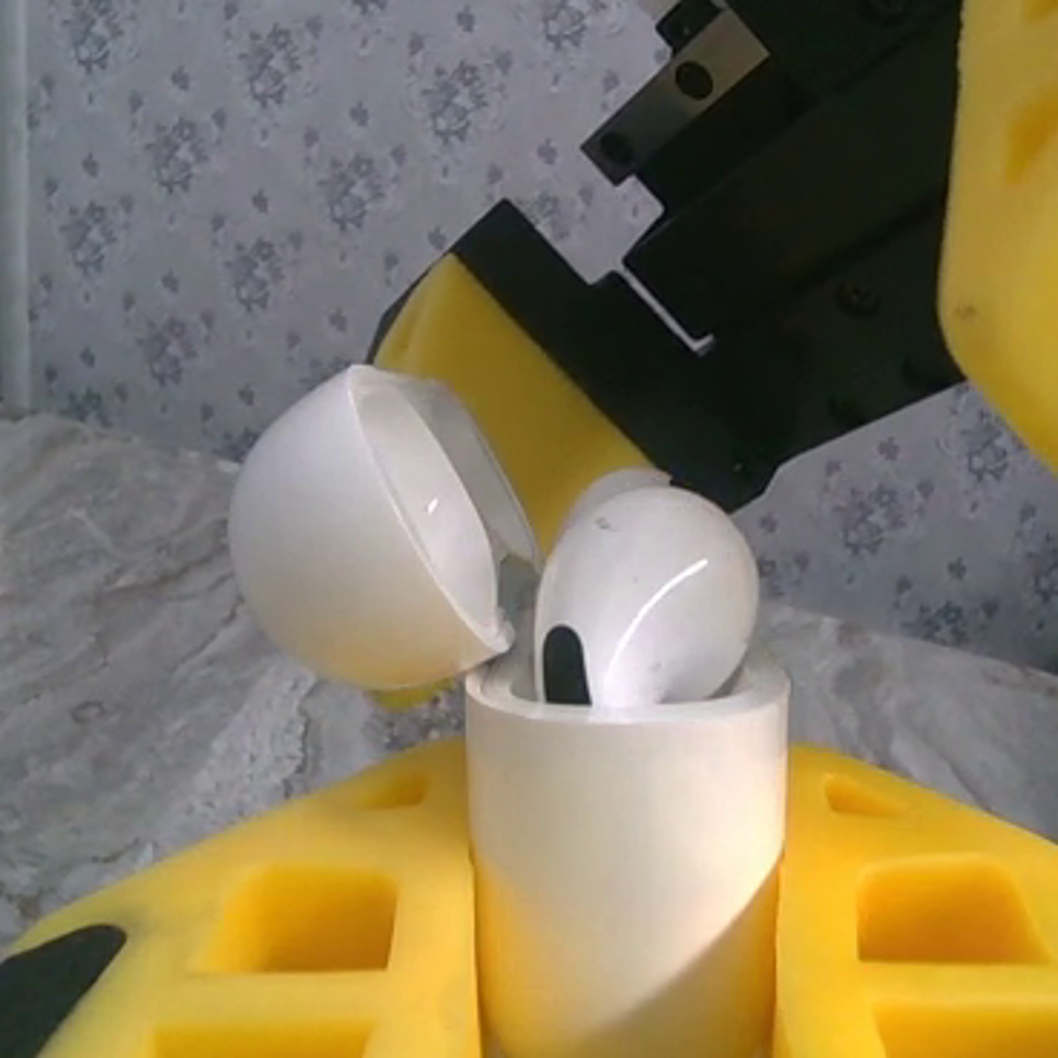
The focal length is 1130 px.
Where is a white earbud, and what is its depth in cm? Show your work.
Location: (645, 605)
Edge pixels: (539, 595), (757, 595)
Size in pixels = 757 − 539 = 218 px
True size ≈ 1.5 cm
Depth = focal length × true size / size in pixels = 1130 × 1.5 / 218 = 7.8 cm
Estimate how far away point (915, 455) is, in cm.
66.5
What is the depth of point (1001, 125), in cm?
6.6
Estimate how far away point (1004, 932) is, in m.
0.07
